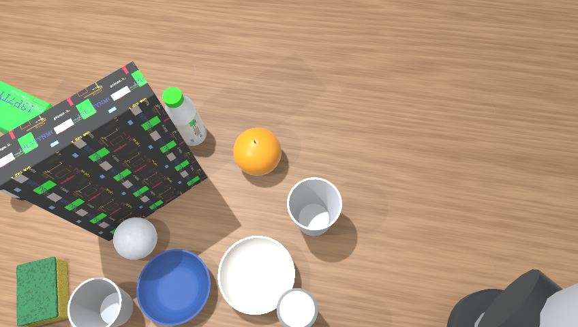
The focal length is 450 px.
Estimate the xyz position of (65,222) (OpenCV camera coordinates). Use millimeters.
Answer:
(-382, 101, 762)

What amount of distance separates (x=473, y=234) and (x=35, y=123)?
64.7 cm

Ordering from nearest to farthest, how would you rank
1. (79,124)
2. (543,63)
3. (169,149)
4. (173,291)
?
(79,124) < (169,149) < (173,291) < (543,63)

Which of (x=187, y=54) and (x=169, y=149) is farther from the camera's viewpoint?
(x=187, y=54)

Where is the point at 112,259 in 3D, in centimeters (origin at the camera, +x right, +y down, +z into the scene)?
(-29.0, 15.9, 73.5)

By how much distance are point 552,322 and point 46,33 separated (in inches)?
38.98

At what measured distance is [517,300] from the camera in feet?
1.631

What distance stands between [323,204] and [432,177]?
0.195 meters

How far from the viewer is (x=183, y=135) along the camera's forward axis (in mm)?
768

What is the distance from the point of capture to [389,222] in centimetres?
73.8

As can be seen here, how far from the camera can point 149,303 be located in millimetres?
690

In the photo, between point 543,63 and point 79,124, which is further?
point 543,63

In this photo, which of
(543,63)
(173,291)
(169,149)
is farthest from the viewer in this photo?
(543,63)

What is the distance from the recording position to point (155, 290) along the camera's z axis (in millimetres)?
707

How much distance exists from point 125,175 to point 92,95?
0.137 metres

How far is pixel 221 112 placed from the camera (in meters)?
0.828

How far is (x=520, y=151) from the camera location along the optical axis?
2.539 feet

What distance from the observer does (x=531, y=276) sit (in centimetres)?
51.8

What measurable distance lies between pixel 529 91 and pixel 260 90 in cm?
49.5

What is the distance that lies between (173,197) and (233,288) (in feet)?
0.614

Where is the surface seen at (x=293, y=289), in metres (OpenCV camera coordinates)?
(0.006, 0.164, 0.577)

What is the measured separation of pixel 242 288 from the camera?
0.705 metres
